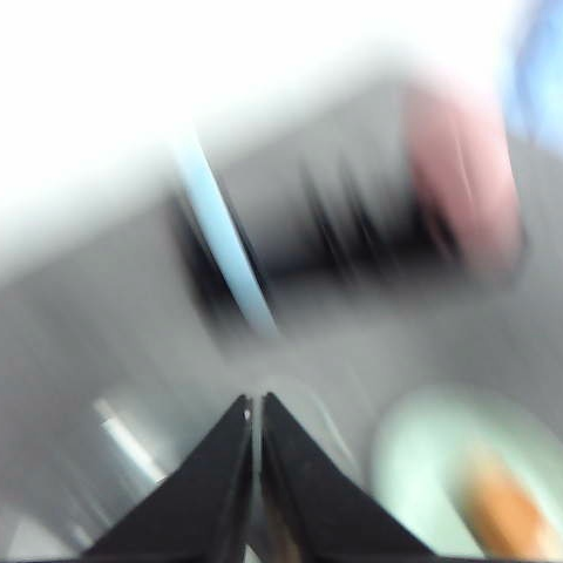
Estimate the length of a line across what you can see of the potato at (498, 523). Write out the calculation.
Actual span: about 6.6 cm
Edges: (476, 538), (534, 500)
Apparent span = sqrt((534 - 476)^2 + (538 - 500)^2) = 69 px
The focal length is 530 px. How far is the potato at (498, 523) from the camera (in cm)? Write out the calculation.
Distance = focal length * actual span / apparent span = 530 * 6.6 / 69 = 50.7 cm
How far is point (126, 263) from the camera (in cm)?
67.8
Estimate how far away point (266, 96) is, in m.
0.911
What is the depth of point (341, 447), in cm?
53.7
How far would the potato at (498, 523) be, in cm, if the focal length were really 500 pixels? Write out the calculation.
Distance = focal length * actual span / apparent span = 500 * 6.6 / 69 = 47.8 cm
